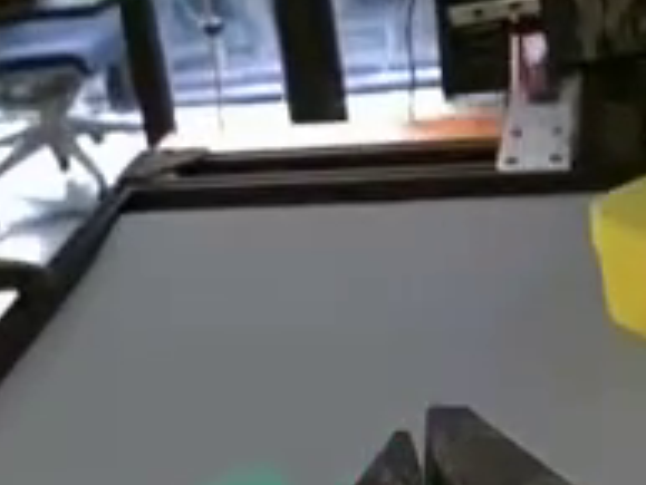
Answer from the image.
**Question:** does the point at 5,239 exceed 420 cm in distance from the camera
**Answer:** no

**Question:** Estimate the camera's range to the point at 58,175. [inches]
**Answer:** 127 in

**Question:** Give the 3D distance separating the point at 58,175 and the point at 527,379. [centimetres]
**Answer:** 282 cm

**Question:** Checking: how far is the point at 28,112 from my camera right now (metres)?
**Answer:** 3.19 m

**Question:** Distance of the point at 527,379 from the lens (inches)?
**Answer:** 22 in

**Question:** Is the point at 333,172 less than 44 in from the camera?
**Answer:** yes

